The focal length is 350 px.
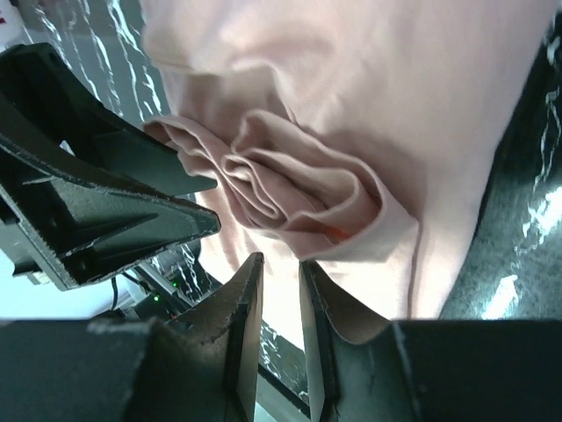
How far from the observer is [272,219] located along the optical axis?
0.570ft

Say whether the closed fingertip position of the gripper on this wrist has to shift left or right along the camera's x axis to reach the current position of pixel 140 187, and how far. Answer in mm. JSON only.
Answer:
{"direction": "left", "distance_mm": 70}

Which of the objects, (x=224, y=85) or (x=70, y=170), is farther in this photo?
(x=224, y=85)

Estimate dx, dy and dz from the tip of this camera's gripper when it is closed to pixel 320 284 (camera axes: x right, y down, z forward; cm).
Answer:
(1.3, 0.2, -4.2)

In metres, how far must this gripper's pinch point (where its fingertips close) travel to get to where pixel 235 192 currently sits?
0.054

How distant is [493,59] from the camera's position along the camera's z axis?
0.328 feet

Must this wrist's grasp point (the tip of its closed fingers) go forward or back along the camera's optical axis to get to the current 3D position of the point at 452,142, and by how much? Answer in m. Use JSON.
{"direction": "back", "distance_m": 0.033}

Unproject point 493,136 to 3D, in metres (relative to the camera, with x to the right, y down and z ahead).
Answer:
(0.068, -0.026, 0.112)

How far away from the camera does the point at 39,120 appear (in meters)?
0.179

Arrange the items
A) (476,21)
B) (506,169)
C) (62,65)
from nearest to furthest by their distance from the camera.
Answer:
1. (476,21)
2. (506,169)
3. (62,65)

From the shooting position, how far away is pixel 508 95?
0.344 ft

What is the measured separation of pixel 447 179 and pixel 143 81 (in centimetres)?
24.5

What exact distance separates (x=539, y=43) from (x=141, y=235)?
0.184 meters

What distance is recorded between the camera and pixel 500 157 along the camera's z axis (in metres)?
0.123

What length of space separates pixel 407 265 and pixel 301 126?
0.253 feet

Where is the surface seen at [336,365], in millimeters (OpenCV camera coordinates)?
(10, 29, 67)

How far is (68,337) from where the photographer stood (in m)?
0.033

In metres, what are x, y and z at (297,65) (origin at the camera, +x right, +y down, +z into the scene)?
(0.005, -0.058, 0.133)

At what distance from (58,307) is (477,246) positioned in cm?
93.1

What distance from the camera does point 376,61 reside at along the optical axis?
0.118 m

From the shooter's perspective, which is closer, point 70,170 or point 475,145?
point 475,145

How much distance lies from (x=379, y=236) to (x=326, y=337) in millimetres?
66

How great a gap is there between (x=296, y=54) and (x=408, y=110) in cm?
4.8

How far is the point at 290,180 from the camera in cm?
16.5

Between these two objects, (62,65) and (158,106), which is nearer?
(62,65)

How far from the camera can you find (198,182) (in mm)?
229

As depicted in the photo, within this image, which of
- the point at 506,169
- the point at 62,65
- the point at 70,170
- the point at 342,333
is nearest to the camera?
the point at 342,333
